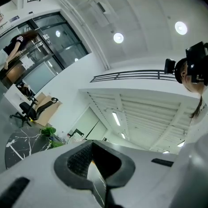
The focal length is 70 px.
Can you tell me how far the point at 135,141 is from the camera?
470.3cm

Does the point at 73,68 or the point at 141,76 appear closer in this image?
the point at 141,76

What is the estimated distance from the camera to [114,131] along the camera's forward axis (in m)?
5.65

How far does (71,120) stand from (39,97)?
193.2 centimetres

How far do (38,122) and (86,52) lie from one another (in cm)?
462.2

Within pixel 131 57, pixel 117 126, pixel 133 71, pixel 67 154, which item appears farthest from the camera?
pixel 117 126

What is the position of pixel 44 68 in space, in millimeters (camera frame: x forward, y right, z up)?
(2096, -2580, 1660)

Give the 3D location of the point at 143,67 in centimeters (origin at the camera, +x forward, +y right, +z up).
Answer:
(267.6, 178.1, 161.5)

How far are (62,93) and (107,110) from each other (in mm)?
2339

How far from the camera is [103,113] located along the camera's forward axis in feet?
14.88

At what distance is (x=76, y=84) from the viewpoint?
3.13m

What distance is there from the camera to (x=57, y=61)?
8.107 feet

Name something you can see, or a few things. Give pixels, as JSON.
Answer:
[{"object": "table", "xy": [24, 143]}]

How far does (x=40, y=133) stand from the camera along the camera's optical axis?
1.186 ft

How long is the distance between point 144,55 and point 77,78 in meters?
3.49

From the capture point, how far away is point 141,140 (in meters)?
4.12

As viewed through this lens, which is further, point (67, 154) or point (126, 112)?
point (126, 112)

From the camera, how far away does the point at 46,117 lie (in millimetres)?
2094
